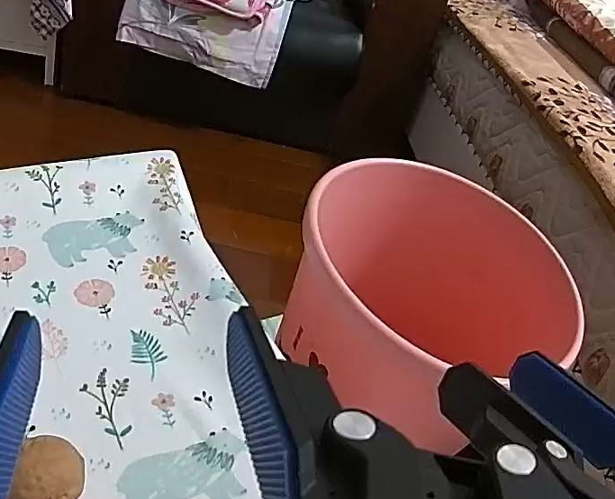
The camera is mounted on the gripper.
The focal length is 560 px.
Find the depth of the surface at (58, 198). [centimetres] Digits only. 34.3
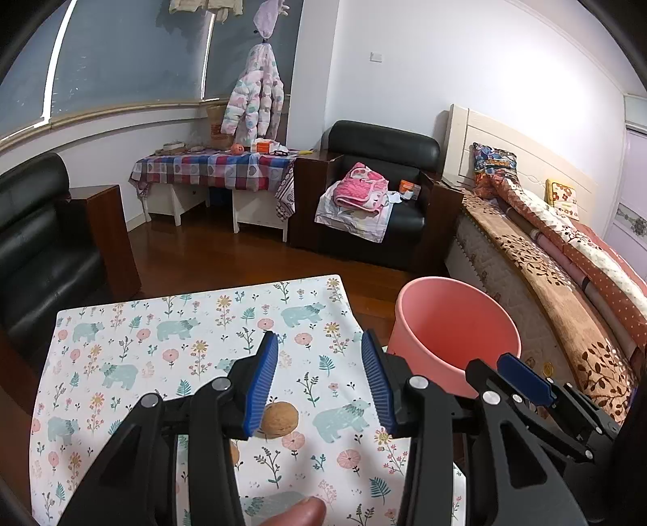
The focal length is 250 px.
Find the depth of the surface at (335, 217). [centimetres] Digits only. 127.0
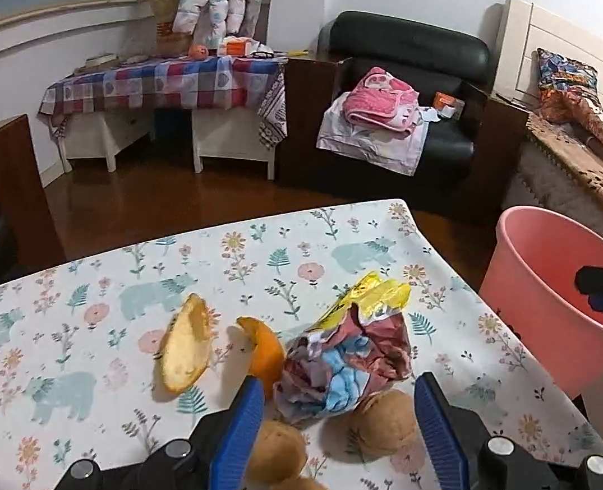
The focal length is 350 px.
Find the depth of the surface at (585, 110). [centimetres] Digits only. 99.7
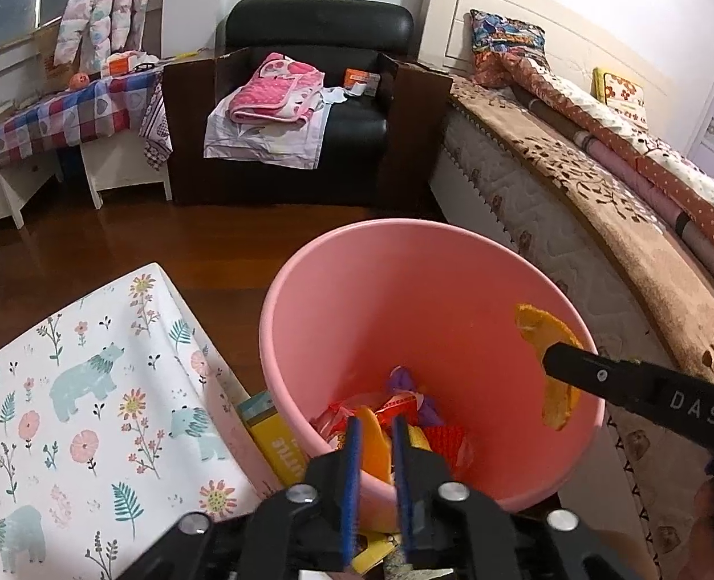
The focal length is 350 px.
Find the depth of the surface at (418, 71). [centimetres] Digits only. 92.3
